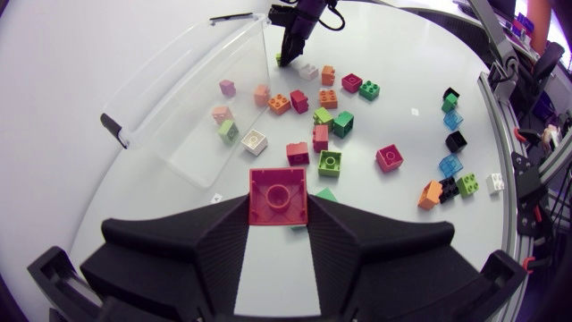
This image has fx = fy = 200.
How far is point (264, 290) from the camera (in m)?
0.216
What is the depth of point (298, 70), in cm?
46.0
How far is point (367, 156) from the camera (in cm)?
29.7
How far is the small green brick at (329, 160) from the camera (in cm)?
30.4
